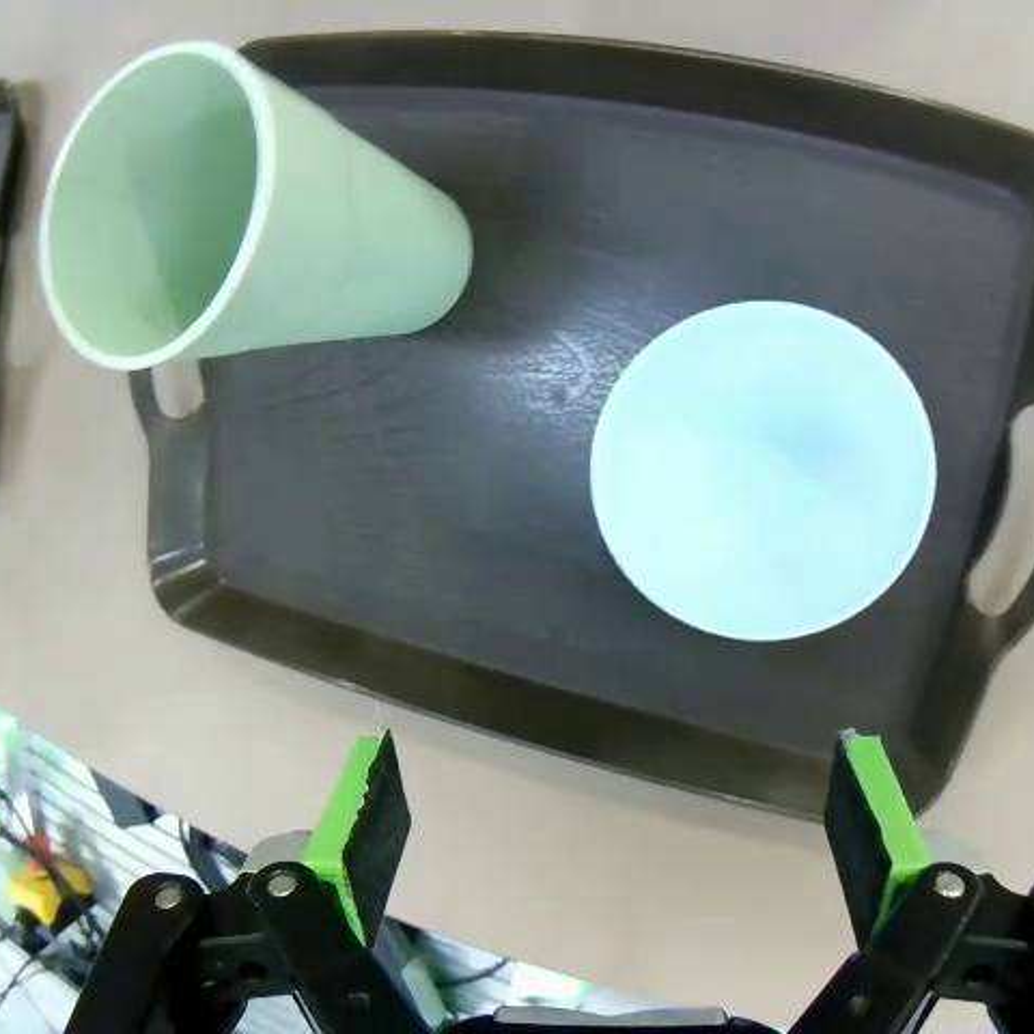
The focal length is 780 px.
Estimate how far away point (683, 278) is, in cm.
29.1
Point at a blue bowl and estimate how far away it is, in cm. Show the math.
Location: (763, 468)
Endpoints: (591, 471), (935, 471)
Span in the image = 935 - 591 = 344 px
Real span ≈ 11.4 cm
Distance = focal length · real span / span in the image = 780 · 11.4 / 344 = 25.8 cm
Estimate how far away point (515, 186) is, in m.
0.296
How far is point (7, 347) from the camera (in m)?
0.380
